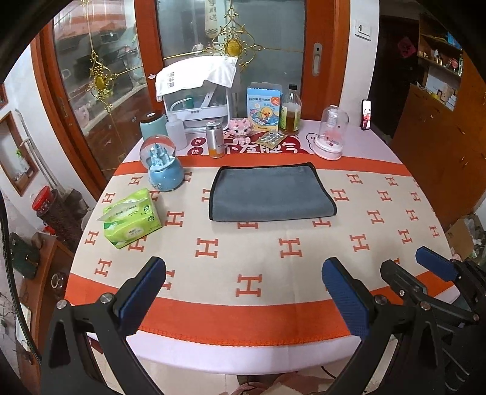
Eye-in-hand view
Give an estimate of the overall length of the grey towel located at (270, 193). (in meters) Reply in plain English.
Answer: Looks like 0.30 meters.
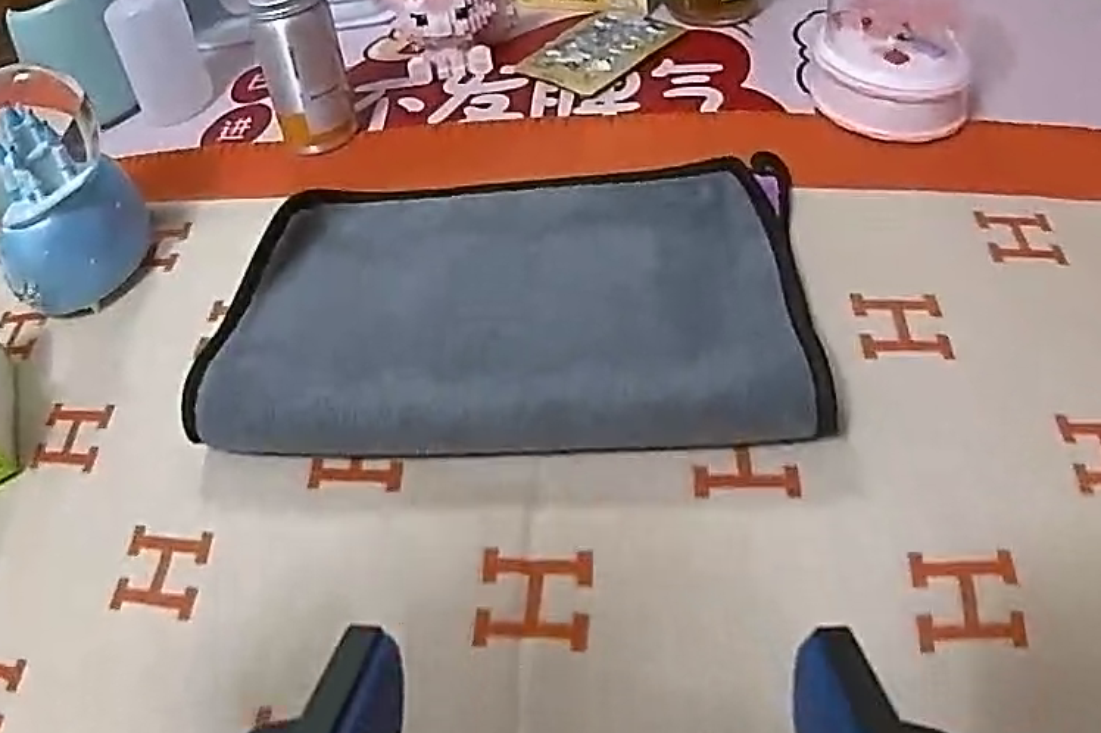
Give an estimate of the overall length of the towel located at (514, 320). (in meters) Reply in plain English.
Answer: Looks like 0.30 meters.
